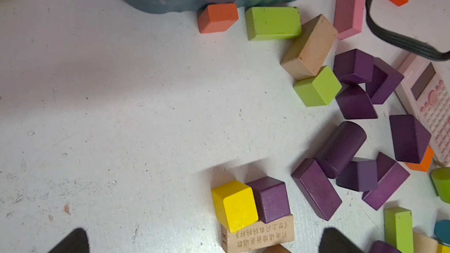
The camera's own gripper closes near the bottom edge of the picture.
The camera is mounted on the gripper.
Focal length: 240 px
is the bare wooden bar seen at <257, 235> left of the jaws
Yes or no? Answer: No.
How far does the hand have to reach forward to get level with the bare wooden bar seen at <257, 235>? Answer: 9.3 cm.
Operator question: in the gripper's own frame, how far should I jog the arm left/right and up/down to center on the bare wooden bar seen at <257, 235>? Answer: Right: 5.2 cm, then down: 12.0 cm.
